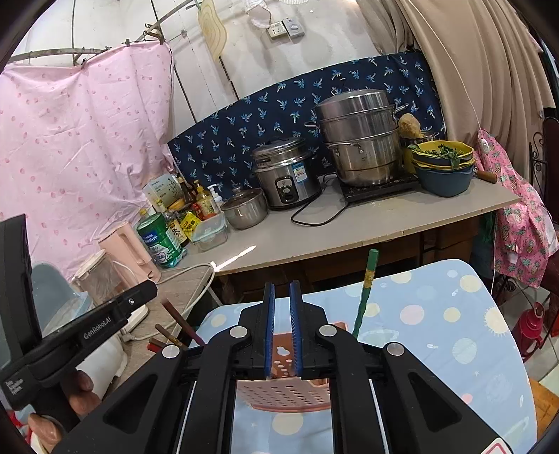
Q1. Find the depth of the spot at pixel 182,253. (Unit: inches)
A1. It's about 33.2 inches away.

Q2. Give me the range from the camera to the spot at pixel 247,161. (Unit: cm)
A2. Maybe 111.1 centimetres.

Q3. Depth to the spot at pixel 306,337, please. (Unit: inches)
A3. 2.9 inches from the camera.

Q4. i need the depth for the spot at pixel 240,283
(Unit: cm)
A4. About 82.2 centimetres from the camera.

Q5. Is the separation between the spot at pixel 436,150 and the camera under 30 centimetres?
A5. no

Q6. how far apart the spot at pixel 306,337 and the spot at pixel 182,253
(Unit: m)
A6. Just about 0.876 metres.

